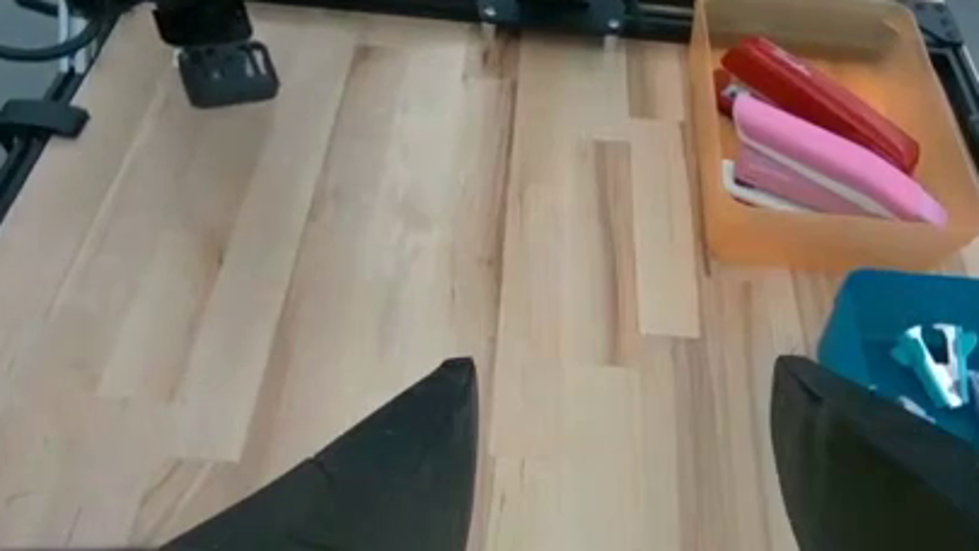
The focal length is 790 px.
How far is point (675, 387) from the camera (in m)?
0.500
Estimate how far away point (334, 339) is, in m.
0.493
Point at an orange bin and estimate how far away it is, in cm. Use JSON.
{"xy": [852, 35], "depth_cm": 68.7}
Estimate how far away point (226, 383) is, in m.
0.468
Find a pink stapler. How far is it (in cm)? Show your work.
Pixel: (803, 165)
Edges: (737, 135), (940, 227)
Span in the image = √((940 − 737)² + (227 − 135)²) = 223 px
True span ≈ 15.5 cm
Distance = focal length × true span / span in the image = 790 × 15.5 / 223 = 54.9 cm
